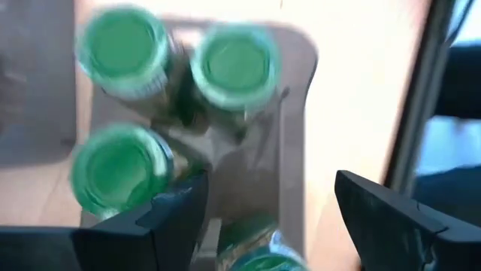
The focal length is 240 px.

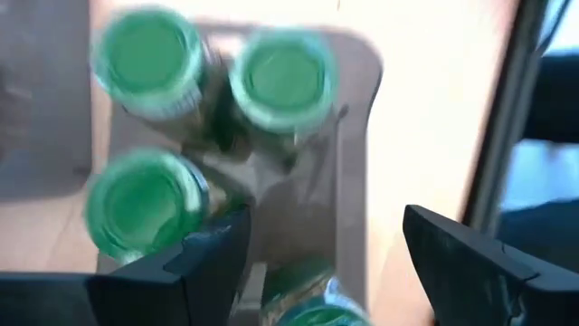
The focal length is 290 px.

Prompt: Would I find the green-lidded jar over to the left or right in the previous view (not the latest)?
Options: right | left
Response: left

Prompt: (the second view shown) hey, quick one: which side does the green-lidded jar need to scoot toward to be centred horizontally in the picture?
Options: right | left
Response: right

